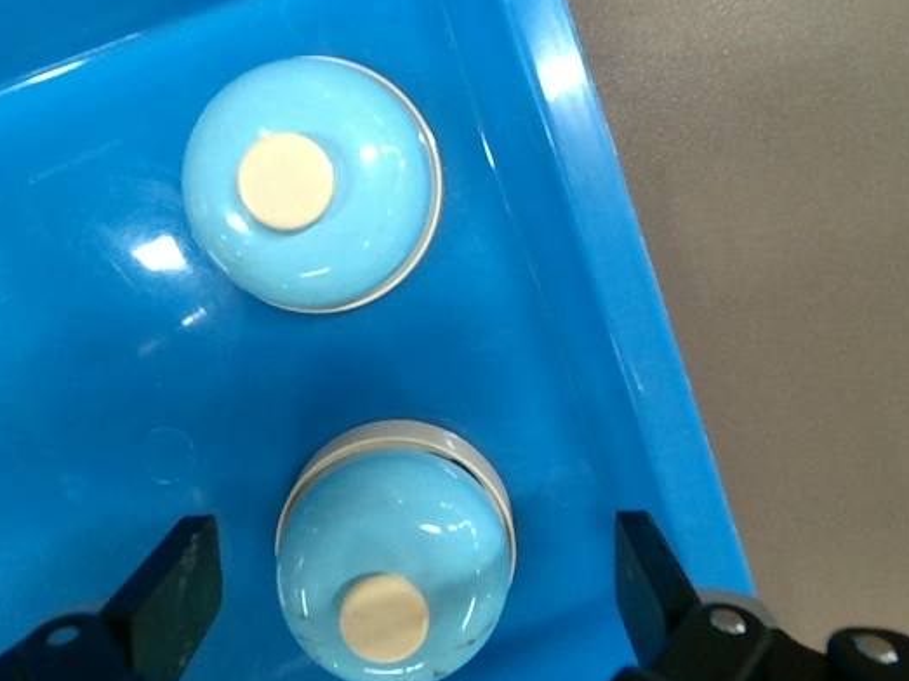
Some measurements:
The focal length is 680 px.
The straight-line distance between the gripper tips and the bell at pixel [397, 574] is 1.5 centimeters.
